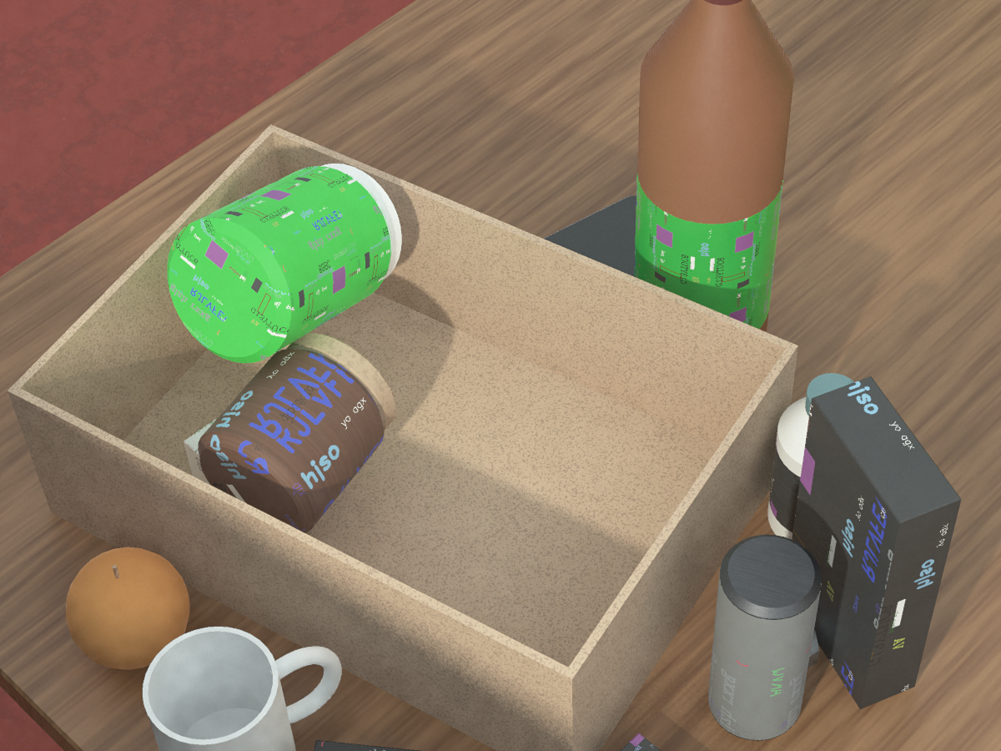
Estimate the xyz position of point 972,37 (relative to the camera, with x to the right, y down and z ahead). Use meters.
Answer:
(0.359, -0.257, 1.481)

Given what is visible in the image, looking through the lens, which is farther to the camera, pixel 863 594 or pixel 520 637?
pixel 520 637

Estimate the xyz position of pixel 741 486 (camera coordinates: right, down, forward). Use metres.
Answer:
(0.142, 0.065, 1.148)

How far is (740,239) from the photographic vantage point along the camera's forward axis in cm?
116.3

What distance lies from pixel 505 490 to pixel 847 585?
245 millimetres

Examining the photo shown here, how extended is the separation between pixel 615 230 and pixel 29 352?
40.8 centimetres

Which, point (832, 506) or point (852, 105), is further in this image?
point (852, 105)

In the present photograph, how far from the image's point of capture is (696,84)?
108.3cm

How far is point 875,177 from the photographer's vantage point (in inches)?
54.66

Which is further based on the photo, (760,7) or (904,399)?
(760,7)

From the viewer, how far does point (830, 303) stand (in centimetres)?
131.3

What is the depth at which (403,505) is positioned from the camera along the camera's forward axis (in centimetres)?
121.3

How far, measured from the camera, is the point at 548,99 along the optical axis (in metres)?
1.453

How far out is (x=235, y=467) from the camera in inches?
44.37

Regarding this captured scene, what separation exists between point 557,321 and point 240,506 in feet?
0.872

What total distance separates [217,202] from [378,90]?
26.4 cm

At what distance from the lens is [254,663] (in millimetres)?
1076
